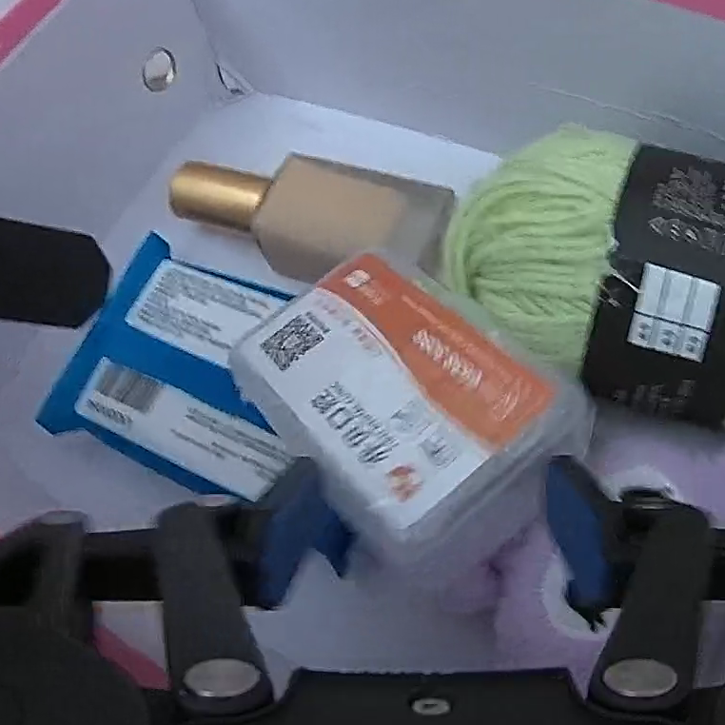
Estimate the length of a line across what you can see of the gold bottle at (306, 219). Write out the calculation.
Actual span ≈ 4.3 cm
Endpoints: (293, 278), (320, 158)
Span in pixels = √((320 - 293)² + (278 - 158)²) = 123 px
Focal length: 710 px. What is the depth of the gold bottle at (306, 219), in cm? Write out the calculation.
Depth = focal length · actual span / span in pixels = 710 · 4.3 / 123 = 24.8 cm
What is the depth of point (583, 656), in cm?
15.3
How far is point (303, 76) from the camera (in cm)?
28.6
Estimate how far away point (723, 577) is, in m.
0.08
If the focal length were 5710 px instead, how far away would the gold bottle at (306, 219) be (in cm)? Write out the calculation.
Depth = focal length · actual span / span in pixels = 5710 · 4.3 / 123 = 199.6 cm
